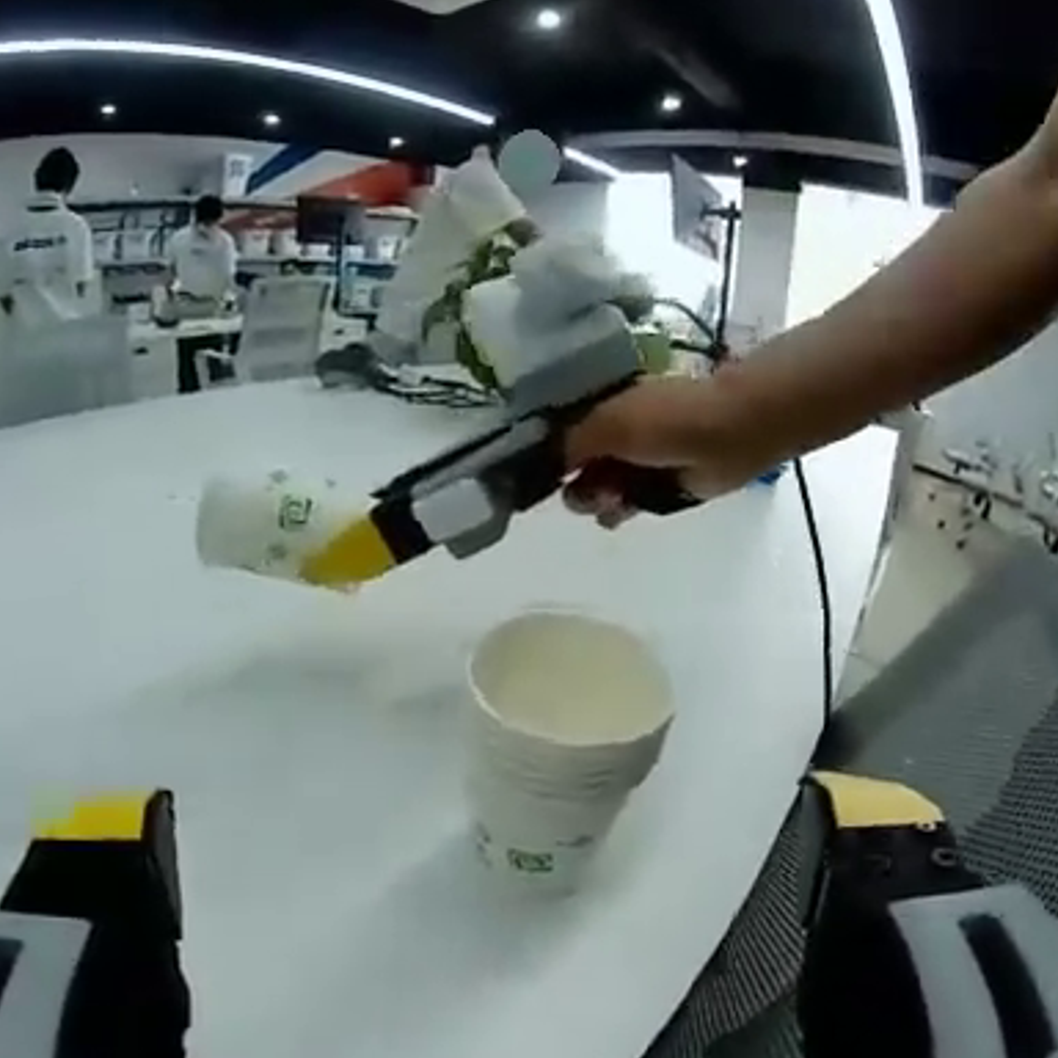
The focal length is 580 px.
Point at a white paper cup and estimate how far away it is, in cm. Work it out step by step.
Location: (260, 522)
Endpoints: (272, 574), (289, 476)
Apparent size = sqrt((289 - 272)^2 + (574 - 476)^2) = 99 px
True size ≈ 5.1 cm
Depth = focal length * true size / apparent size = 580 * 5.1 / 99 = 29.9 cm
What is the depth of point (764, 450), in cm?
24.6
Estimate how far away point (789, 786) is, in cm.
27.1
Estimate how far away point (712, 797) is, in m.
0.268
